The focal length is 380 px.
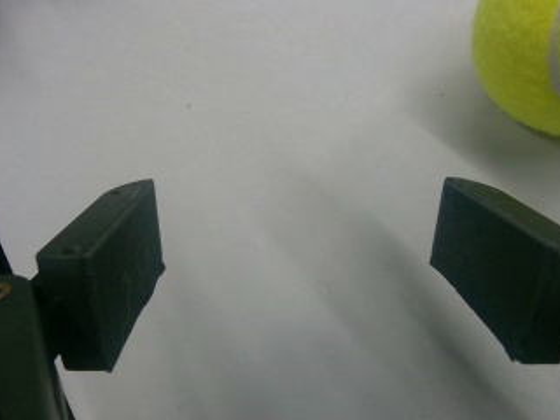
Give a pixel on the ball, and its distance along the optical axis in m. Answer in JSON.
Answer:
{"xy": [559, 60], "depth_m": 0.096}

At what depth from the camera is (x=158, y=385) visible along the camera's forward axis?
5.33 inches

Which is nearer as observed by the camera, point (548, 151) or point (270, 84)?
point (548, 151)

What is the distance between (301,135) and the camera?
159 millimetres

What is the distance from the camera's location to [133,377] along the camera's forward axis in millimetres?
139

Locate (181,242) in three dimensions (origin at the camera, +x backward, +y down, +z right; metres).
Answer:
(-0.155, 0.013, -0.041)

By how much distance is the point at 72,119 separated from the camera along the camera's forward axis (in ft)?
0.653

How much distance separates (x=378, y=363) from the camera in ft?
0.396

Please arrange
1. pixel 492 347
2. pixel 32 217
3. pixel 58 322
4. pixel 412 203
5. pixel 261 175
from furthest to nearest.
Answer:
pixel 32 217 → pixel 261 175 → pixel 412 203 → pixel 492 347 → pixel 58 322

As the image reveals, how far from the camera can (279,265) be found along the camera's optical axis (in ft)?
0.463

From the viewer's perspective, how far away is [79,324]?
69mm

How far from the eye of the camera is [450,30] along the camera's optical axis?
16.0cm

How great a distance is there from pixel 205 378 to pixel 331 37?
15.3 cm

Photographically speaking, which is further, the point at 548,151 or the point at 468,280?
the point at 548,151

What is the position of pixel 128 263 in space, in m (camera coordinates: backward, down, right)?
(-0.083, 0.012, -0.033)

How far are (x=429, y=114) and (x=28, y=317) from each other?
0.143 meters

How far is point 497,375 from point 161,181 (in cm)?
14.3

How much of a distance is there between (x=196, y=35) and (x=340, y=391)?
0.589ft
